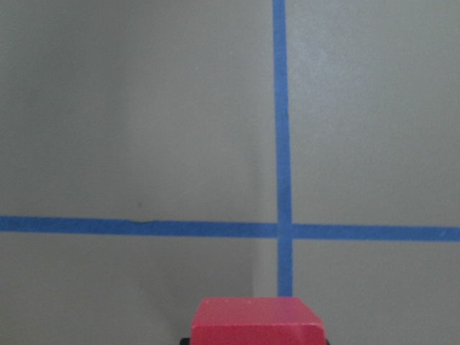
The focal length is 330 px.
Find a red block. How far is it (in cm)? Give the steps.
Location: (235, 320)
Endpoints: (192, 321), (320, 321)
Size in pixels = 320 - 192 = 128 px
Actual size: about 5.2 cm
Depth = focal length * actual size / size in pixels = 330 * 5.2 / 128 = 13.4 cm
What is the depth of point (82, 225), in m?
0.22
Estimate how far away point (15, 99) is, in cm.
23.5
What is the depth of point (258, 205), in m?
0.23
